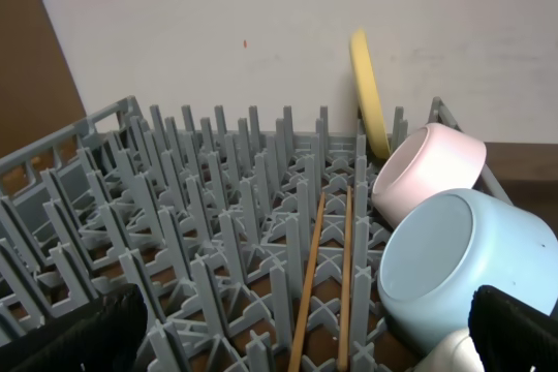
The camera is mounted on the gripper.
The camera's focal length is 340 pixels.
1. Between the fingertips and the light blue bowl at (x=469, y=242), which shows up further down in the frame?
the fingertips
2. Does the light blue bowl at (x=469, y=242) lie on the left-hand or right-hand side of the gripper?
right
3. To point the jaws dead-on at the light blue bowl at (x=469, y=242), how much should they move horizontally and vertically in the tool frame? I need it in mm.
95 mm to the right and 40 mm down
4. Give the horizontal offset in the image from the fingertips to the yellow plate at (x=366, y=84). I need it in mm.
72 mm to the right
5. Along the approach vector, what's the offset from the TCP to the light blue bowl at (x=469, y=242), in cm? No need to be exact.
9 cm
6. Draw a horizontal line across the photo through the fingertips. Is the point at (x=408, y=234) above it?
yes
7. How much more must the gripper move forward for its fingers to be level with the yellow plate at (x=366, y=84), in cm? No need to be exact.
33 cm
